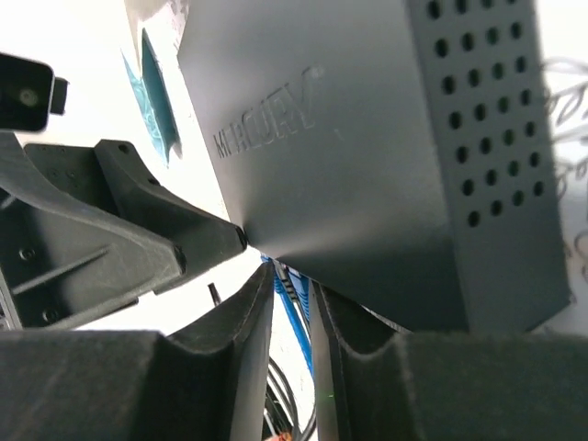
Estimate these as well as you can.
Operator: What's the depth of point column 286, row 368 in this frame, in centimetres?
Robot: 33.3 centimetres.
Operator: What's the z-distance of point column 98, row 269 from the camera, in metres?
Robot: 0.151 metres.
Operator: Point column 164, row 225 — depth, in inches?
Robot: 7.6 inches.
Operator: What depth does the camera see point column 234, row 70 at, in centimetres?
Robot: 11.5 centimetres.
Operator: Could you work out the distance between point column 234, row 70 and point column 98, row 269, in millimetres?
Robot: 100 millimetres.
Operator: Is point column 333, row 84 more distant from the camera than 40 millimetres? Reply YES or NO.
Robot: YES.
